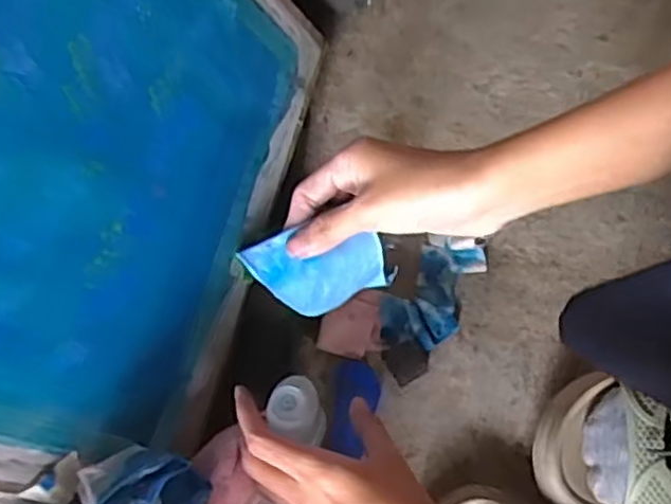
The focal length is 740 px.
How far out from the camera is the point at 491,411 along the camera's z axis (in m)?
0.51

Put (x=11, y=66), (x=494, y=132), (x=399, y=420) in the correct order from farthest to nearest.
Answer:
(x=494, y=132) → (x=399, y=420) → (x=11, y=66)

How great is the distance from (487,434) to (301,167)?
0.24 meters

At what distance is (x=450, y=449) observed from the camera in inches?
19.73

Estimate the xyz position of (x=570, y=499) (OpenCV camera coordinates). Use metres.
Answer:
(0.149, 0.156, 0.459)

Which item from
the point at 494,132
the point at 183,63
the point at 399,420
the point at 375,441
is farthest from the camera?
the point at 494,132

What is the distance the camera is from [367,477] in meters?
0.38

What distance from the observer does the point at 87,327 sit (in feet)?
1.34

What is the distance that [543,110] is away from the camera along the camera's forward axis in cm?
57.6

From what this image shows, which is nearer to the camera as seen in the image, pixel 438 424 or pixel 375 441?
pixel 375 441

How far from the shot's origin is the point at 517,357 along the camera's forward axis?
0.52 m

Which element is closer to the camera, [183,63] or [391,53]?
[183,63]

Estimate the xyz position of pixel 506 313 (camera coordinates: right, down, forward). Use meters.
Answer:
(0.123, 0.045, 0.530)

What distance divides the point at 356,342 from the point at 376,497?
155 millimetres

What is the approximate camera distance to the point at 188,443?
46.0 centimetres

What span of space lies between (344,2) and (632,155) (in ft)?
0.98

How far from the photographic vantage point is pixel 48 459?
392mm

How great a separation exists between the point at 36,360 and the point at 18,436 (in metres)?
0.04

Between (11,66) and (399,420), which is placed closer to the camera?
(11,66)

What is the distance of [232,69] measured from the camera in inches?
19.24

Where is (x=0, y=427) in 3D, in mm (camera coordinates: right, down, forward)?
(-168, 88, 370)

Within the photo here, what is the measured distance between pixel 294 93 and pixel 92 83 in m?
0.16

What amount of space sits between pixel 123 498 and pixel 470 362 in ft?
0.85
